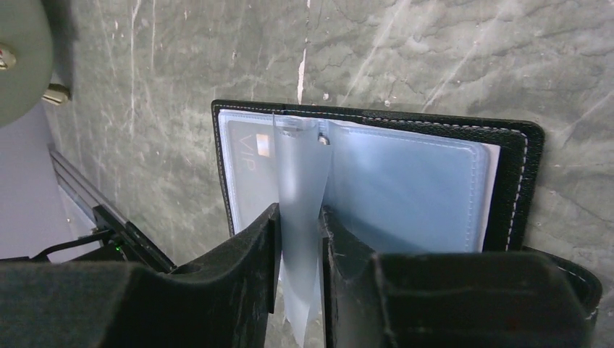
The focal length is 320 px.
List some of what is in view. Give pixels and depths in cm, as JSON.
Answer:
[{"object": "card holder", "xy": [405, 188], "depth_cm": 11.4}]

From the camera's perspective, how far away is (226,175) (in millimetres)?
186

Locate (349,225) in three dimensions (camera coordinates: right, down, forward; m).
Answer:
(0.016, 0.023, 0.139)

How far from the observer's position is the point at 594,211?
88 millimetres

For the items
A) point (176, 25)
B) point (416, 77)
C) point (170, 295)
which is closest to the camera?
point (170, 295)

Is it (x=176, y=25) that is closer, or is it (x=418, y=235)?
(x=418, y=235)

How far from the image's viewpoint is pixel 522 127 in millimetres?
91

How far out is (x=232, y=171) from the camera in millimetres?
181

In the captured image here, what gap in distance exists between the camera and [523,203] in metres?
0.10

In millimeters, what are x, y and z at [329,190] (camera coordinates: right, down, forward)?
(8, 8, 142)

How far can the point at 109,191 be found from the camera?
381 millimetres

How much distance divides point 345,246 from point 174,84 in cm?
17.8

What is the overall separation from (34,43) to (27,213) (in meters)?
0.38

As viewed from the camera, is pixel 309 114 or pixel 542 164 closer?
pixel 542 164

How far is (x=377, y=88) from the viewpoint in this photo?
0.392 ft

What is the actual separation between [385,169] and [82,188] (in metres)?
0.50

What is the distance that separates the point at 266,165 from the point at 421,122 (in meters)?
0.08

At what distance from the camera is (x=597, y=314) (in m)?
0.10
